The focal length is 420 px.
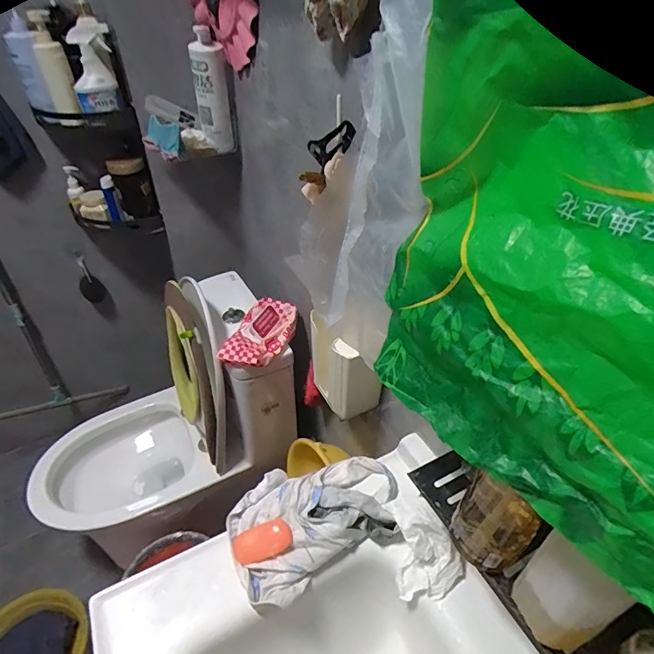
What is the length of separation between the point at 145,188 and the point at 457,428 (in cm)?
108.4

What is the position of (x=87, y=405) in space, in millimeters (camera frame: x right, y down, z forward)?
(-847, 277, 1503)

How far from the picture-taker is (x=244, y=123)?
105.1 cm

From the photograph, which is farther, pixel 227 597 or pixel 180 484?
pixel 180 484

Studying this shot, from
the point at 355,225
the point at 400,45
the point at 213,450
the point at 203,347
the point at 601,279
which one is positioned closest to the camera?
the point at 601,279

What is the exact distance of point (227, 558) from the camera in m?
0.560

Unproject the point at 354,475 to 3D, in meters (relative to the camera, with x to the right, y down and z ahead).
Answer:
(0.042, 0.229, 0.655)

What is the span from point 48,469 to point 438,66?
4.156 ft

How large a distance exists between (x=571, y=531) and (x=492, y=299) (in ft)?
0.454

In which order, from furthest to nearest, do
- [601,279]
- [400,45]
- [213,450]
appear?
[213,450]
[400,45]
[601,279]

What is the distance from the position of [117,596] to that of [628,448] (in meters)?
0.587

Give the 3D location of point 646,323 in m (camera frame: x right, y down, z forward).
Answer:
(0.127, -0.001, 0.169)

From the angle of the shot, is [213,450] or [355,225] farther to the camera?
[213,450]

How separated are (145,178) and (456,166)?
103.3cm

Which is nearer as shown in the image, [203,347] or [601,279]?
[601,279]

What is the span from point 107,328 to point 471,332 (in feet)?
4.787

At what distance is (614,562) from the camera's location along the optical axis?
0.222 metres

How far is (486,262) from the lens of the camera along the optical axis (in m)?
0.235

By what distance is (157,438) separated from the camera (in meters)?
1.366

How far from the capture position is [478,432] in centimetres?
28.1

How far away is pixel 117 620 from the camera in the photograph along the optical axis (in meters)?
0.509

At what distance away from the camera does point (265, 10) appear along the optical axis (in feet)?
2.617

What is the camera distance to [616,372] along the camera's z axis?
196 mm
